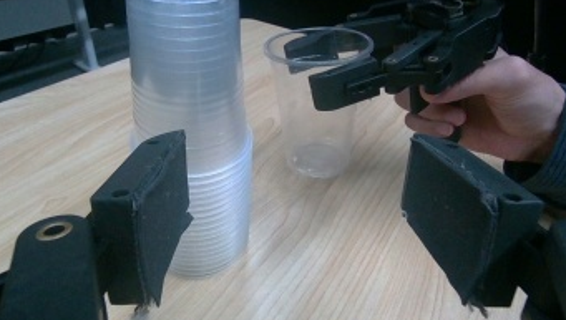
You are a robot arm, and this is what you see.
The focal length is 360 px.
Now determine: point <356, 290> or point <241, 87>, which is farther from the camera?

point <356, 290>

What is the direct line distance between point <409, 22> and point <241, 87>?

142 millimeters

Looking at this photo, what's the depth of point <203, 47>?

156 millimeters

